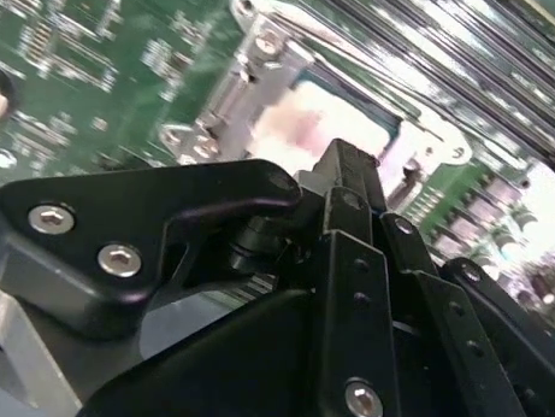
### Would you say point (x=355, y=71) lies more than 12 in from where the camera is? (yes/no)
no

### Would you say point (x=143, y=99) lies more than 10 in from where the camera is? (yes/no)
no

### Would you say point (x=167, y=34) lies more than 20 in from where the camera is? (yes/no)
no

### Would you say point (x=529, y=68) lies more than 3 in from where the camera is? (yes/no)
yes

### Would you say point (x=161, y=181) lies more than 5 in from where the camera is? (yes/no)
no

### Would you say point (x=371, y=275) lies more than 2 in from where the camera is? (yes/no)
yes

